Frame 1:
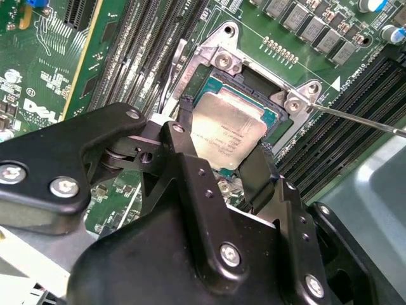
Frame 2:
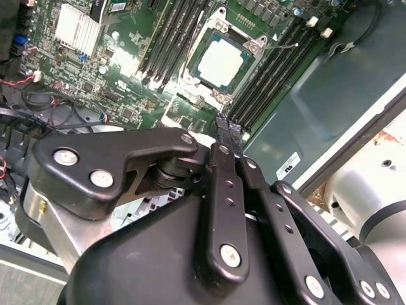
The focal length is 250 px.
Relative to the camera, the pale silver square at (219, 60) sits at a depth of 29 cm.
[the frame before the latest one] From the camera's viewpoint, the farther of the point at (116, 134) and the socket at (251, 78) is the socket at (251, 78).
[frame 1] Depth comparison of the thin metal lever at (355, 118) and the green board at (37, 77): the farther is the green board.
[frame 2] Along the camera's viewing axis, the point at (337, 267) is 9 cm out.
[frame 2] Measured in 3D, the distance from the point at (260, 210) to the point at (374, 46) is 20 cm.
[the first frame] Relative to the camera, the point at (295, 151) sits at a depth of 16 cm.
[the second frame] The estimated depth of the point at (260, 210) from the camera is 9 cm.
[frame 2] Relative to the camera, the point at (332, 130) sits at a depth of 20 cm.
